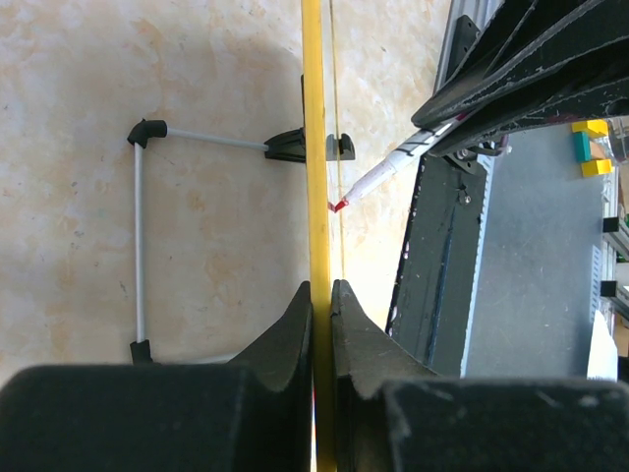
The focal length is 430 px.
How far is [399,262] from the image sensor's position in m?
0.414

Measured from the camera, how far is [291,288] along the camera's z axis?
0.329 m

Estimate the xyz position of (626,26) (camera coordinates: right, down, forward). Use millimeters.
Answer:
(103, -70, 136)

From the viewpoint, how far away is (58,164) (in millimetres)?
239

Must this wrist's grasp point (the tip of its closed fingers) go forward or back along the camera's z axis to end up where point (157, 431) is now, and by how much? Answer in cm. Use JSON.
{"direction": "back", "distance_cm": 11.2}

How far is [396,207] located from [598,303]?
52.4 cm

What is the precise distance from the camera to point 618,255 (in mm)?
813

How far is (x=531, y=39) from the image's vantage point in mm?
176

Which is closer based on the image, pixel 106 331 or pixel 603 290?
pixel 106 331

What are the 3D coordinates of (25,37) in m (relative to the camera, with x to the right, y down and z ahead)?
(-0.159, -0.109, 0.235)

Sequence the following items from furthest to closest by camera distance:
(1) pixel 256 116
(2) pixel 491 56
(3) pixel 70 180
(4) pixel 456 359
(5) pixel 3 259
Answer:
(4) pixel 456 359
(1) pixel 256 116
(3) pixel 70 180
(5) pixel 3 259
(2) pixel 491 56

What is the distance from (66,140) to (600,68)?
0.863 ft

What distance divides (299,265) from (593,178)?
2.268ft

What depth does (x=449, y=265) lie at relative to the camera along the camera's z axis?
0.457 m

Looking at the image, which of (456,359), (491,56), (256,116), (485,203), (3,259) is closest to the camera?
(491,56)

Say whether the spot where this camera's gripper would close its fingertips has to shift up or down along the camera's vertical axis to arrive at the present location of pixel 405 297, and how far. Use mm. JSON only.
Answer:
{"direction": "down", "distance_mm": 41}

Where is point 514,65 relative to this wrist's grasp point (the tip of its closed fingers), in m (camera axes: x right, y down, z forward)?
(0.075, -0.087, 0.015)

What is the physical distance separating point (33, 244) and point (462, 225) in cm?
40.5

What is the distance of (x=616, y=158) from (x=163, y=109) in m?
0.854

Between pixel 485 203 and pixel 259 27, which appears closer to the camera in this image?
pixel 259 27

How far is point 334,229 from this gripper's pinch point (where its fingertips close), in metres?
0.216

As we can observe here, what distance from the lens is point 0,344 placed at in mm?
216

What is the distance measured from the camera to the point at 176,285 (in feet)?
0.900

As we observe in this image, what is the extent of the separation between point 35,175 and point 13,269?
0.169 ft

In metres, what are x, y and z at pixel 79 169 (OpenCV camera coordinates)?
(-0.135, -0.038, 0.245)

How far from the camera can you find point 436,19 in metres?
0.498
